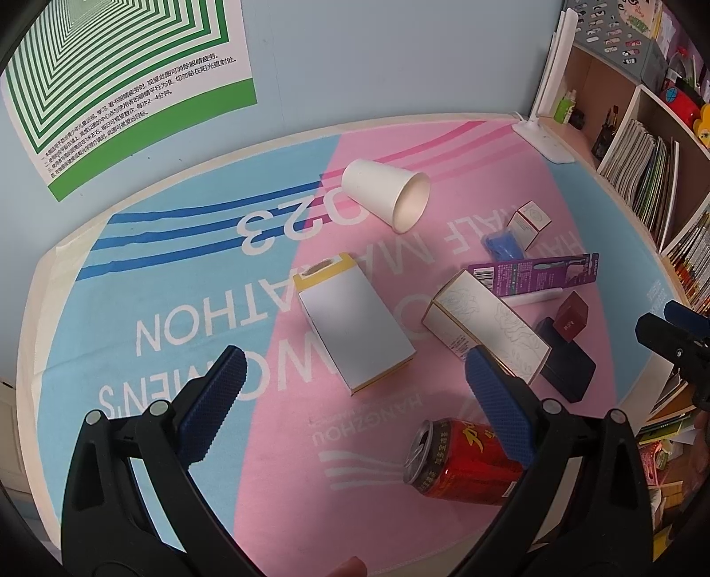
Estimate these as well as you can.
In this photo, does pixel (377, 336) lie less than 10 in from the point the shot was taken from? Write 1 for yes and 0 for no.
1
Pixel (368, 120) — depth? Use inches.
18.2 in
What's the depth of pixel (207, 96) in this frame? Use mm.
326 mm
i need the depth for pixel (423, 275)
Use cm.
28.1 cm
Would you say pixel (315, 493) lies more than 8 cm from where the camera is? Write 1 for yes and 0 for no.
1
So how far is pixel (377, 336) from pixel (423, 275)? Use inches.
4.0 in
